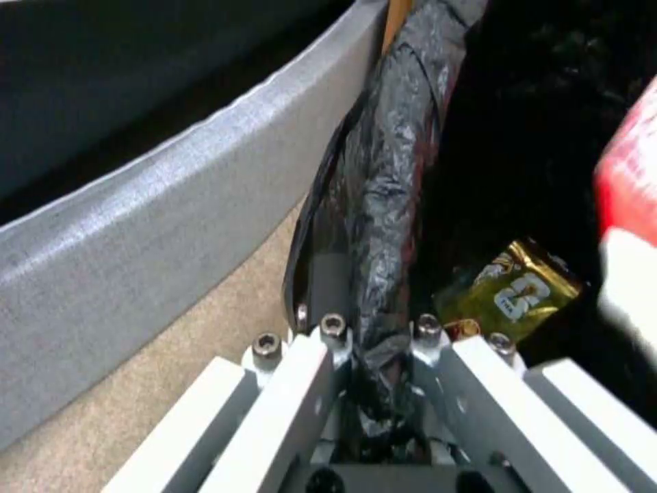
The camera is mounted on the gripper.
How far away does the spot at pixel 169,28 sit from the point where this was shot?
33.5 cm
the depth at the spot at pixel 183,188?
37.8 cm
What's the spatial distance between the spot at pixel 16,64 and the spot at pixel 276,257?
35.4 cm
What's the difference between how far the spot at pixel 276,257 is and how far the spot at pixel 134,170 is from the camera?
19.8 cm
Work out how far the spot at pixel 112,459 is from the camera's viewpoint.
38.4 cm
Along the viewing direction, how far away is the spot at pixel 137,181?
35.1 cm
What distance separates the spot at pixel 16,64 from the camera?
25.6 cm
How much distance lies between the spot at pixel 169,28 and the spot at pixel 183,188, point to point?
12.4 cm
